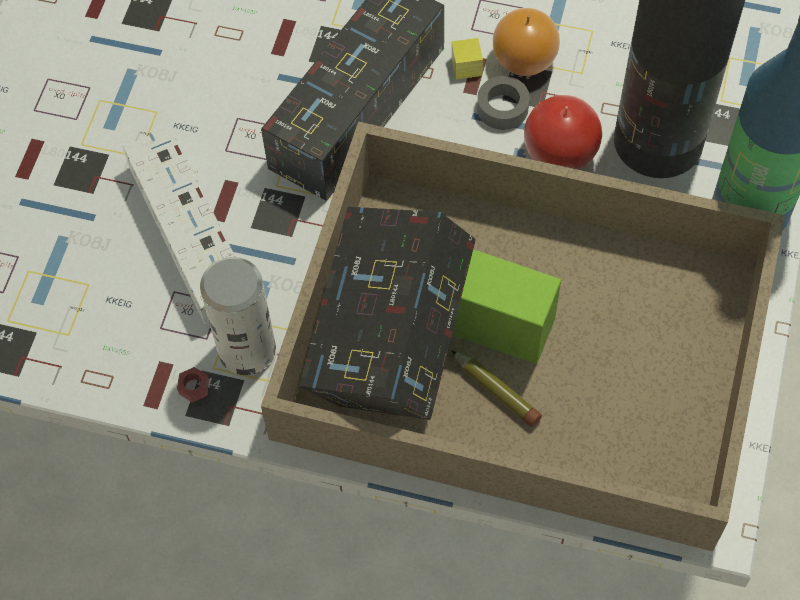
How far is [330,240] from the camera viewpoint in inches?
54.68

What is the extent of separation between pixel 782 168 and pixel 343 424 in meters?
0.444

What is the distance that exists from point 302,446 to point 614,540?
285 millimetres

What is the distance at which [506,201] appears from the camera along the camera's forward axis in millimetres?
1477

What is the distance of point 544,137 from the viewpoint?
1452 mm

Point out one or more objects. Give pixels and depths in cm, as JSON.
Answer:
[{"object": "cube", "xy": [467, 58], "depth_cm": 153.4}]

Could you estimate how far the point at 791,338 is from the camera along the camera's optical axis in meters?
2.234

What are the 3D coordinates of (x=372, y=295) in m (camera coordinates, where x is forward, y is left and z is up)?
(1.309, 0.023, 0.004)

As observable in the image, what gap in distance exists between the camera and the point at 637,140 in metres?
1.458

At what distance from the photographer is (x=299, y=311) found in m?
1.353

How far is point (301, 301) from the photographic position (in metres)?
1.358

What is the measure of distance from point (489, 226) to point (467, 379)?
0.162m

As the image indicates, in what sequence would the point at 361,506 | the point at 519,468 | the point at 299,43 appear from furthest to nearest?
the point at 361,506
the point at 299,43
the point at 519,468

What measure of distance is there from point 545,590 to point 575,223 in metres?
0.754

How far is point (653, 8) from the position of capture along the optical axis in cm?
130.0

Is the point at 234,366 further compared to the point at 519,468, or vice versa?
the point at 234,366

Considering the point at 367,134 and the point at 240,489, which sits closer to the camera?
the point at 367,134

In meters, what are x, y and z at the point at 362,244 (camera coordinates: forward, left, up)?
(1.333, 0.032, 0.048)
